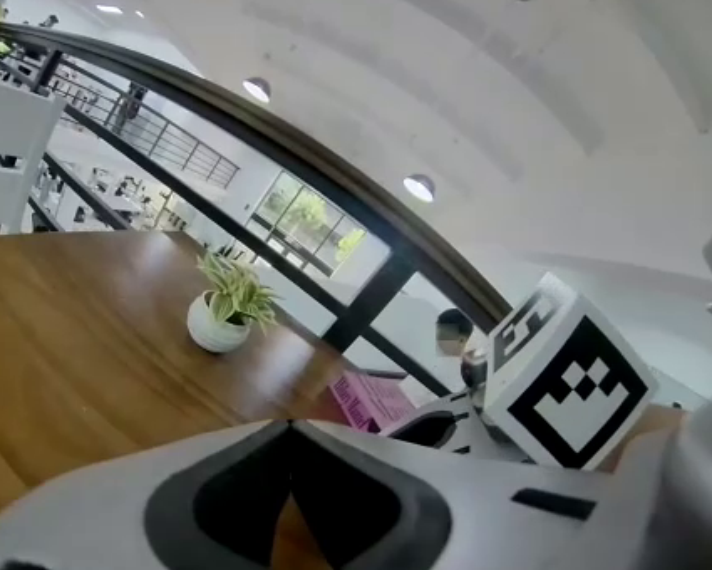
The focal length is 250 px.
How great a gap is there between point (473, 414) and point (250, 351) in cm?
22.3

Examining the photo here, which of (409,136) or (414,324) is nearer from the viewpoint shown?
(414,324)

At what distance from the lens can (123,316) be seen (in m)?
0.150

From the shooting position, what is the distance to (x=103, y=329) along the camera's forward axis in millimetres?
125

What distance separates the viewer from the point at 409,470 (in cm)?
6.7

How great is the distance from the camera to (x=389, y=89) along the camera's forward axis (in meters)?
3.504

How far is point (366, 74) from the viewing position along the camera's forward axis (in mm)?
3397

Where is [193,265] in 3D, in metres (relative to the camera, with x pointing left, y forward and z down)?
(0.237, 0.319, -0.031)

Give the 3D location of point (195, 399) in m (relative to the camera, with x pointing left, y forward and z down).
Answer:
(0.116, 0.151, 0.087)

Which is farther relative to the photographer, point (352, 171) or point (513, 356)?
point (352, 171)

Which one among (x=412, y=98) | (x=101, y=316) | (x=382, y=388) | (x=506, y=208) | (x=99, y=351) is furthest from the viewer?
(x=506, y=208)

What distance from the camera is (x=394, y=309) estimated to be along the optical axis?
202.8 cm

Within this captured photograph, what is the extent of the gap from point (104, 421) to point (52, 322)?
0.277 ft

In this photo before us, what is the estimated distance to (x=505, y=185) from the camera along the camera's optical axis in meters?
3.927

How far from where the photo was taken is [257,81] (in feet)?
10.526

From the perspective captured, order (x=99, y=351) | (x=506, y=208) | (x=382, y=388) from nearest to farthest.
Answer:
(x=99, y=351) → (x=382, y=388) → (x=506, y=208)

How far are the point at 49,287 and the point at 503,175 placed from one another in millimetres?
4814

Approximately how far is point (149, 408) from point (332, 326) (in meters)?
0.414

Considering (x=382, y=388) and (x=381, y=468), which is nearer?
(x=381, y=468)

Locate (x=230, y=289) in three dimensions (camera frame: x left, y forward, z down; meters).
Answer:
(0.105, 0.195, 0.003)

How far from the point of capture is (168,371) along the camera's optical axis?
0.492ft

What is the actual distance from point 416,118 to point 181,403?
15.495 ft

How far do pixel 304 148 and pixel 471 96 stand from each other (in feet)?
12.126
